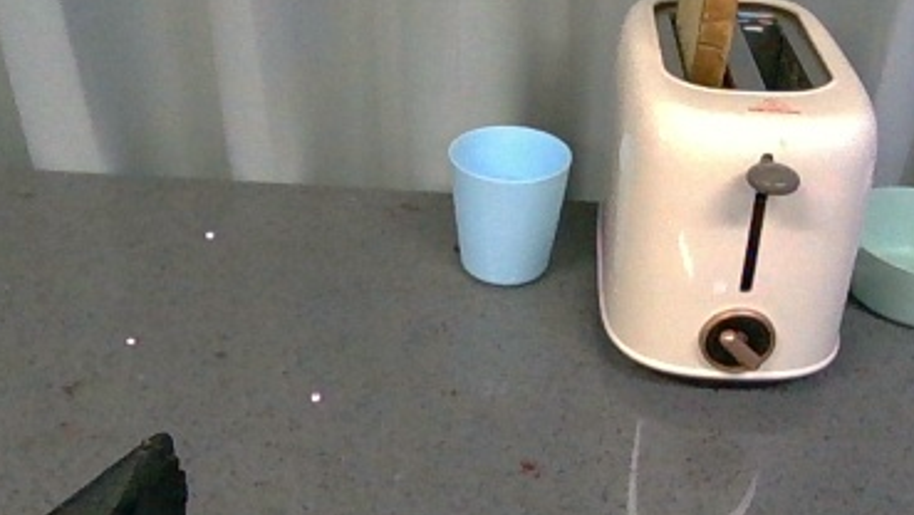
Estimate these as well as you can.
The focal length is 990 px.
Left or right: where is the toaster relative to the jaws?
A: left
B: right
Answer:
B
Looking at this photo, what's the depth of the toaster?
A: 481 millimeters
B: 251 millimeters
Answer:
A
